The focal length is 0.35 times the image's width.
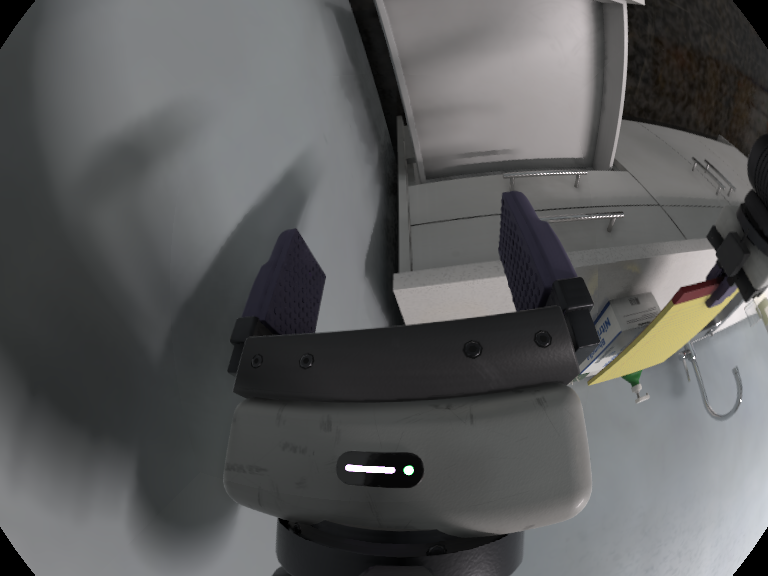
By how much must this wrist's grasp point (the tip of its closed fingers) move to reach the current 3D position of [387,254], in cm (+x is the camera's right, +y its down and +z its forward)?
(-0.1, -5.4, 50.0)

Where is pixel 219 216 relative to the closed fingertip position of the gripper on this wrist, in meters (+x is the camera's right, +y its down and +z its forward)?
(-0.104, -0.017, 0.006)

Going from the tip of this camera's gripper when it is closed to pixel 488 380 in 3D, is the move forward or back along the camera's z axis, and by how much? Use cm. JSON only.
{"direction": "back", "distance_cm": 7.4}

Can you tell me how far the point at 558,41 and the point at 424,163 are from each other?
481 millimetres

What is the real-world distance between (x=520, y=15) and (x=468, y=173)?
0.45m

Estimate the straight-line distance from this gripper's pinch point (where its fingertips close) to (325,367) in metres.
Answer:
0.08

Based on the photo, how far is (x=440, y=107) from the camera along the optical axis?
0.53 meters

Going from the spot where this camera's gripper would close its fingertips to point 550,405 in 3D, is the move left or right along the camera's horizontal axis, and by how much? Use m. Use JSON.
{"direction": "right", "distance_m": 0.027}

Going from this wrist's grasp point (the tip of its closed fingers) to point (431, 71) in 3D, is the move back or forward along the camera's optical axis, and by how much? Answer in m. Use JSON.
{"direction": "forward", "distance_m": 0.327}

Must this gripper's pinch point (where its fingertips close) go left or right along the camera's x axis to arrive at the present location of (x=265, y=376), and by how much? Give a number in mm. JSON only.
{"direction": "left", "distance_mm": 43}

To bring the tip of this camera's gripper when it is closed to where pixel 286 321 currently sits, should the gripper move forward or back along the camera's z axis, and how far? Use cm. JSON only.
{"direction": "back", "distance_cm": 2.3}

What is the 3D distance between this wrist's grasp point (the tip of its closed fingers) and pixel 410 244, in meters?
0.36

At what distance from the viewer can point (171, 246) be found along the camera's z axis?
0.329 feet

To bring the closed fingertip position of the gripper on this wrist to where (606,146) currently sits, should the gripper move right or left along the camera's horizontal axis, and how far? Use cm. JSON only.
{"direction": "right", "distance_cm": 57.7}

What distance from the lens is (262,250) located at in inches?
6.91

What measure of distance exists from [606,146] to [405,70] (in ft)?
1.80

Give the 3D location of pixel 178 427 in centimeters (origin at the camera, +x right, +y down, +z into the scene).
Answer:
(-9.3, 6.3, 8.7)

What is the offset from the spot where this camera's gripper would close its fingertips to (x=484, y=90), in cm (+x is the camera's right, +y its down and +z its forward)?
(22.0, -42.5, 34.8)

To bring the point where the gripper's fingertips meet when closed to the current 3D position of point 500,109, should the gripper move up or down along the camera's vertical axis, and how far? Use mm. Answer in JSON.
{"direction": "up", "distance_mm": 399}

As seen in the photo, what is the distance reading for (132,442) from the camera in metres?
0.06
